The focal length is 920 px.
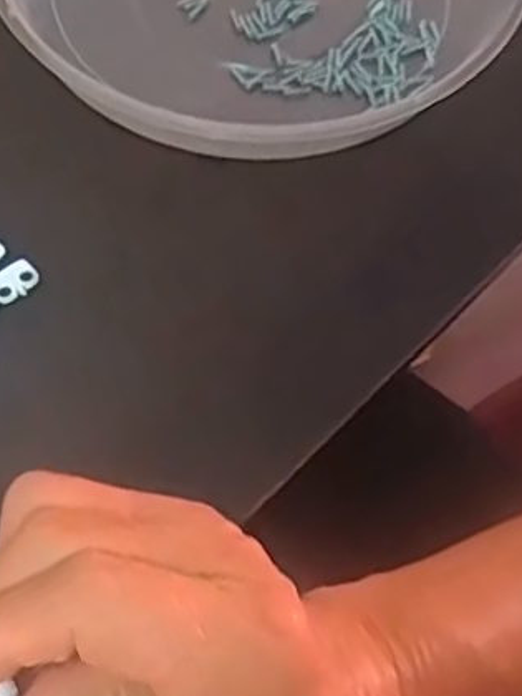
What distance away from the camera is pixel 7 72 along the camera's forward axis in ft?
1.241

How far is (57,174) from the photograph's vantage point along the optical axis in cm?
35.8

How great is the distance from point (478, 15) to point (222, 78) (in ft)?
0.400

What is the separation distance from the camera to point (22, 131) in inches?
14.41

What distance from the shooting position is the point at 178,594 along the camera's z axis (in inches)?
7.98

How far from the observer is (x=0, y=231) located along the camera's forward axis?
0.348 m

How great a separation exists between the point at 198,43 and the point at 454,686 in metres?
0.281

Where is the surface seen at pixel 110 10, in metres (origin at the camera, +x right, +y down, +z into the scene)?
(-0.068, -0.153, 0.408)

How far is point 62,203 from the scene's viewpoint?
35.3 centimetres

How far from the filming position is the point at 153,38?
1.323ft

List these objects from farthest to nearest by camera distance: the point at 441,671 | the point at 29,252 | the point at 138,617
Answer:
1. the point at 29,252
2. the point at 441,671
3. the point at 138,617

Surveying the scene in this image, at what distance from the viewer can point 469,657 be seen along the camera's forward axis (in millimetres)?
260

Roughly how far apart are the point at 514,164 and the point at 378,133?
760 mm

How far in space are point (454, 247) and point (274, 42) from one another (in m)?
0.121

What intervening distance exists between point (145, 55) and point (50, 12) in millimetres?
48

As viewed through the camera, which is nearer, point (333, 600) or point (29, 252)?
point (333, 600)

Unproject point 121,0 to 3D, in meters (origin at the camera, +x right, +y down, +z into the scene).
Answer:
(-0.063, -0.158, 0.410)

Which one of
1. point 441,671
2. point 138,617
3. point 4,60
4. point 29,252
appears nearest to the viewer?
point 138,617

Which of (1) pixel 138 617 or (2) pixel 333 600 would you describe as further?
(2) pixel 333 600

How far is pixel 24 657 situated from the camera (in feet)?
0.649

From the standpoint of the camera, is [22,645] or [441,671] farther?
[441,671]

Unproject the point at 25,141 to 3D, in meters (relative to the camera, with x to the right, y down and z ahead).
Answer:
(-0.095, -0.083, 0.364)
